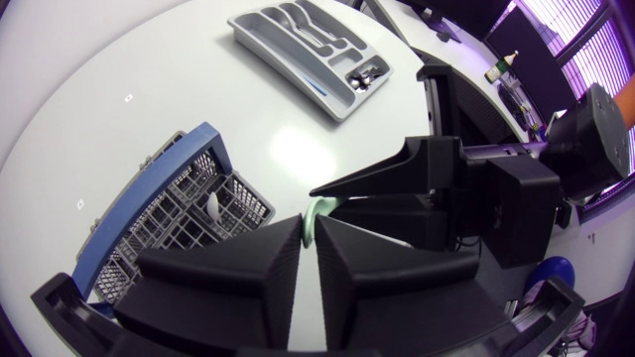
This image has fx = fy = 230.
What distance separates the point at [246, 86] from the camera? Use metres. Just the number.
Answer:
0.429
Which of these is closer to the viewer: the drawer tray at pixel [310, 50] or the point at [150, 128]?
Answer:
point at [150, 128]
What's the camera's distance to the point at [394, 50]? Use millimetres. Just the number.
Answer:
669
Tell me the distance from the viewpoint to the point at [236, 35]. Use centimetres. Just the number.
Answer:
45.4
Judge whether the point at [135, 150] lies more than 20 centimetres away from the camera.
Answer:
yep
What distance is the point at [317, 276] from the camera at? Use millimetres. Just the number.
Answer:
322
